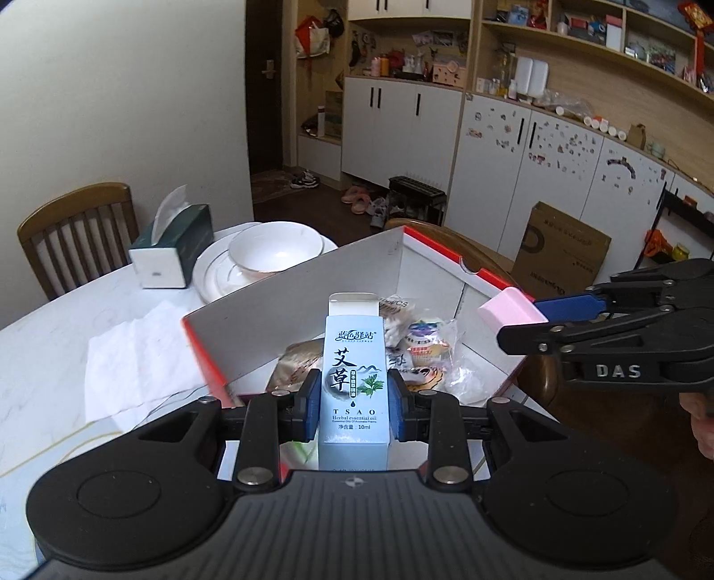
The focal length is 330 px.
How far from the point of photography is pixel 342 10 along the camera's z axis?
2.067 meters

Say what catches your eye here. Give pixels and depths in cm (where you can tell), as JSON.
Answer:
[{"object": "green tissue box", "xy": [172, 254], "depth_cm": 41.1}, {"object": "light blue essential-oil carton", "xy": [355, 379], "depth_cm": 14.2}, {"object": "red cardboard box", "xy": [210, 357]}, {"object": "pink block", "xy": [511, 308], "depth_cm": 21.1}]

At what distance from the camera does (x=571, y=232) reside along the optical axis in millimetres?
1321

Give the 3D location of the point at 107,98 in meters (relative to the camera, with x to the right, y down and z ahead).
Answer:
(-0.768, -0.622, 0.684)

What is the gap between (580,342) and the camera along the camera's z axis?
13.2 centimetres

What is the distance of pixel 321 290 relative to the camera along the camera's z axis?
1.175ft

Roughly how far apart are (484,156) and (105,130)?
1784 millimetres

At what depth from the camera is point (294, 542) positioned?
0.141 feet

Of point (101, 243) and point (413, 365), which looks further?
point (101, 243)

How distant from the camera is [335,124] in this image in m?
2.445

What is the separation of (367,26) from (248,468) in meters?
2.763

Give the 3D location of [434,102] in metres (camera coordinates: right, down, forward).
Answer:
(0.483, -1.161, 1.709)

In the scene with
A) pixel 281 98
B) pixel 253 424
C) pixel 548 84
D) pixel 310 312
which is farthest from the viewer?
pixel 281 98

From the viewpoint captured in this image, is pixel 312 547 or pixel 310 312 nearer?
pixel 312 547

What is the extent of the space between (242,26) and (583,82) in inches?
67.40

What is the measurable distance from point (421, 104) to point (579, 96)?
3.167 ft

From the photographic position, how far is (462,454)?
67mm

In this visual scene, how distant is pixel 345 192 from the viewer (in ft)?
8.345
